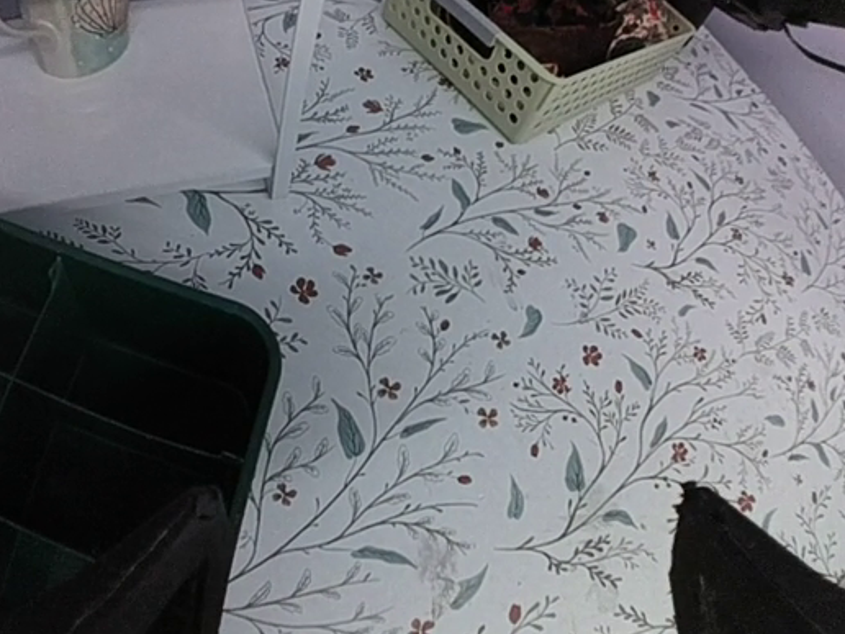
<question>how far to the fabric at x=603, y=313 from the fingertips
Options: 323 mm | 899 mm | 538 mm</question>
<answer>323 mm</answer>
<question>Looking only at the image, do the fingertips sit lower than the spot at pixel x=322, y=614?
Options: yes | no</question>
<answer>no</answer>
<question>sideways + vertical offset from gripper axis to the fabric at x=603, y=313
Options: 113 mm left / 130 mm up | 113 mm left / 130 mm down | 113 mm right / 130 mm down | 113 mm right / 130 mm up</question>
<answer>113 mm right / 130 mm down</answer>
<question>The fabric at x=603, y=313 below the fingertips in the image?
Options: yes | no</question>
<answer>no</answer>
